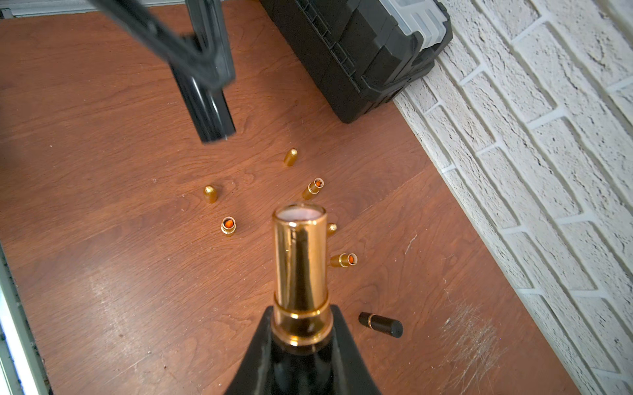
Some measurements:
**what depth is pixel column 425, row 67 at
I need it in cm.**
About 43.4 centimeters.

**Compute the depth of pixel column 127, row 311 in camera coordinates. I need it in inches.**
About 10.9 inches.

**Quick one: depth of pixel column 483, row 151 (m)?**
About 0.469 meters.

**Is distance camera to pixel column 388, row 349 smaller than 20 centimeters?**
No.

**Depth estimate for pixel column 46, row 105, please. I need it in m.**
About 0.313 meters.

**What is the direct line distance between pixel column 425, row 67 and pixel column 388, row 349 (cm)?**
About 48.4 centimeters.

